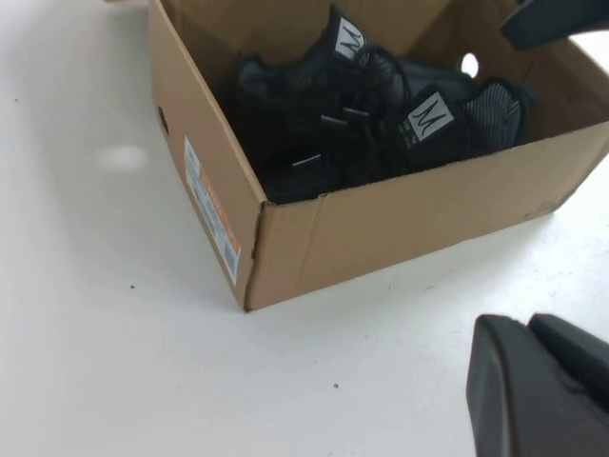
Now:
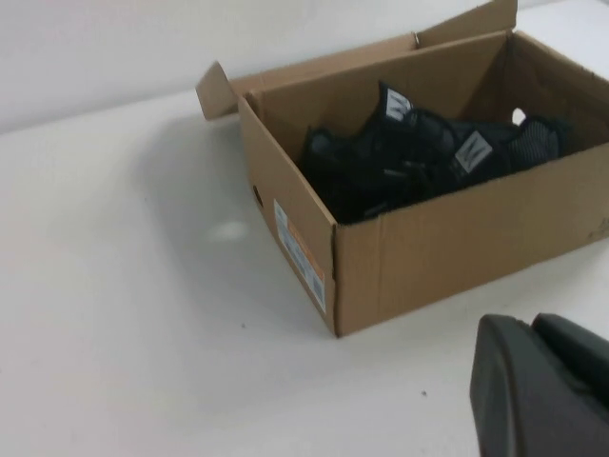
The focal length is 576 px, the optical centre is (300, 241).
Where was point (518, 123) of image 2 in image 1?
[471, 74]
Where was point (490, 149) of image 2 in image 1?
[451, 117]
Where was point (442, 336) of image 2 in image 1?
[361, 319]
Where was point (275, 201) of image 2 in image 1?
[187, 140]
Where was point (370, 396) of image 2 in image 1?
[277, 388]
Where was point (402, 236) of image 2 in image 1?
[341, 217]
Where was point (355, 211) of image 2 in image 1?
[281, 162]
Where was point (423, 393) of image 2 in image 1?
[336, 386]
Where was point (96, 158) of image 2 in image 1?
out of view
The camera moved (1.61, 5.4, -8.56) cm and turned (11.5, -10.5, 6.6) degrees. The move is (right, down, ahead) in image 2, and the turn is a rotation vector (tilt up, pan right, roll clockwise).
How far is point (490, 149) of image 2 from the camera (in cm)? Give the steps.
Match in image 1: (451, 117)
Lens distortion: small
With the camera's turn undone = (451, 117) rotated by (-11.5, 10.5, -6.6) degrees = (556, 207)
Disparity in x = 556 − 490 = 66 px
Pixels from centre = 556 − 300 = 256 px
Depth = (focal length × move right − pixels from centre × move ahead) ÷ disparity = (576 × 1.61 − 256 × (-8.56)) ÷ 66 = (927.36 − (-2191.36)) ÷ 66 = 3118.72 ÷ 66 = 47.3 cm
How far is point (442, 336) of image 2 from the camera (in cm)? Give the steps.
Match in image 1: (361, 319)
Lens distortion: small
With the camera's turn undone = (361, 319) rotated by (-11.5, 10.5, -6.6) degrees = (494, 433)
Disparity in y = 433 − 336 = 97 px
Pixels from centre = 433 − 241 = 192 px
Depth = (focal length × move down − pixels from centre × move ahead) ÷ disparity = (576 × 5.4 − 192 × (-8.56)) ÷ 97 = (3110.4 − (-1643.52)) ÷ 97 = 4753.92 ÷ 97 = 49.0 cm
